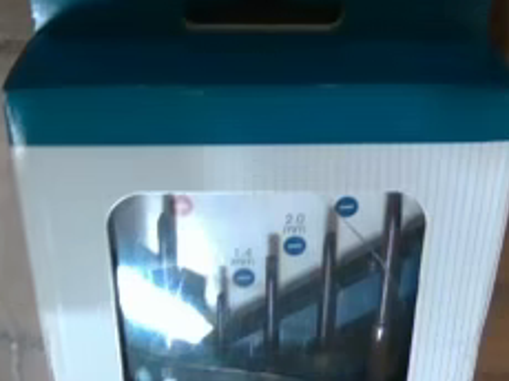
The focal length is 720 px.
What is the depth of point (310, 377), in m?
0.126
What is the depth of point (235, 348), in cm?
12.2
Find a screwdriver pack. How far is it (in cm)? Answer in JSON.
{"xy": [266, 100], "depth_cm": 10.2}
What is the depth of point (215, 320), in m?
0.119
